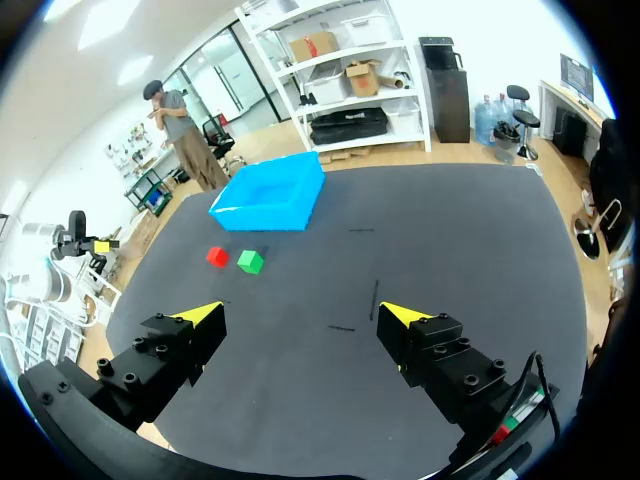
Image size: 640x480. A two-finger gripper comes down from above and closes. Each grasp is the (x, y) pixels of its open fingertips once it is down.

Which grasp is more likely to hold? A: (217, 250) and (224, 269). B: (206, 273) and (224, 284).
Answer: A

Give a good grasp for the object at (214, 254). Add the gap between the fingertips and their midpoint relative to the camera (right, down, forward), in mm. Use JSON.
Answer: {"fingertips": [[211, 269], [228, 249]], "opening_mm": 57, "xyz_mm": [-190, 56, 422]}

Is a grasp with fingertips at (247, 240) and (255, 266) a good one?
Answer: No

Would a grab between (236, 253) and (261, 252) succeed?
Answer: No

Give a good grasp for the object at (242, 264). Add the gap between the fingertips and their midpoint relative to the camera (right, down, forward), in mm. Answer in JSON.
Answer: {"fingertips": [[246, 280], [259, 250]], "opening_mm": 66, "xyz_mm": [-102, 58, 375]}

